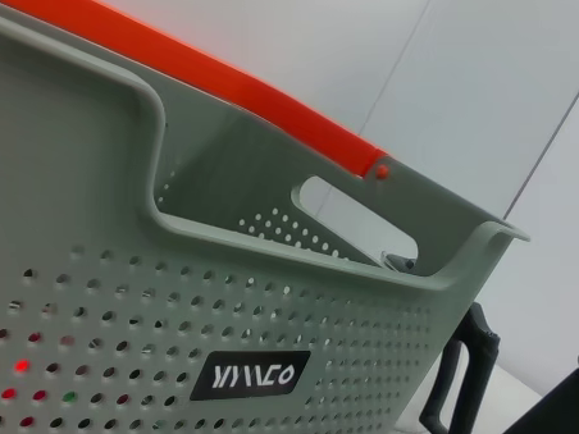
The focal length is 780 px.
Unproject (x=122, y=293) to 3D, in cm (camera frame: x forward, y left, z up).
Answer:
(24.7, 5.3, -2.4)

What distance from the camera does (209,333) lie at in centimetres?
27.9

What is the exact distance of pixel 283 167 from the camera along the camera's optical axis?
55.0 cm

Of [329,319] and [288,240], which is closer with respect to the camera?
[329,319]

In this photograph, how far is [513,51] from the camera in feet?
2.646

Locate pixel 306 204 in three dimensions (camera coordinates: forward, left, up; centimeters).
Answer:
(68.7, -1.5, 1.1)

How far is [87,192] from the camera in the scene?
0.725ft

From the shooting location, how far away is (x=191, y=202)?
22.10 inches

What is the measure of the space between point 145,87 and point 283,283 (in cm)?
10.6

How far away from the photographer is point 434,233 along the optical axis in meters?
0.470

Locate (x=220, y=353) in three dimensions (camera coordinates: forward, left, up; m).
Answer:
(0.287, 0.025, -0.051)

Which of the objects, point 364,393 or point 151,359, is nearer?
point 151,359

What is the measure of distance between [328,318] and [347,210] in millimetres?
427

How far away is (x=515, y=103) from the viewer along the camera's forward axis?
2.816ft

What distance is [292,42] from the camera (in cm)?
59.6

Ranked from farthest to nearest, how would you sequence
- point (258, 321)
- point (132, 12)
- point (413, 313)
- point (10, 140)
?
point (132, 12), point (413, 313), point (258, 321), point (10, 140)

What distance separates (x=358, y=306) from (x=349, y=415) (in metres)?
0.076

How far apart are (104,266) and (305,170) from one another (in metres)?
0.315

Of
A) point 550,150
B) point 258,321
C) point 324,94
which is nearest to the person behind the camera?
point 258,321

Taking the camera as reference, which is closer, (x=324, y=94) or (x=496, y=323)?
(x=324, y=94)

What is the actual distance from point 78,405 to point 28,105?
0.108m

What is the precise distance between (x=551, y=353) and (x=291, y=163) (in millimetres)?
559

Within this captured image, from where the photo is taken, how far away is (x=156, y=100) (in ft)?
0.700
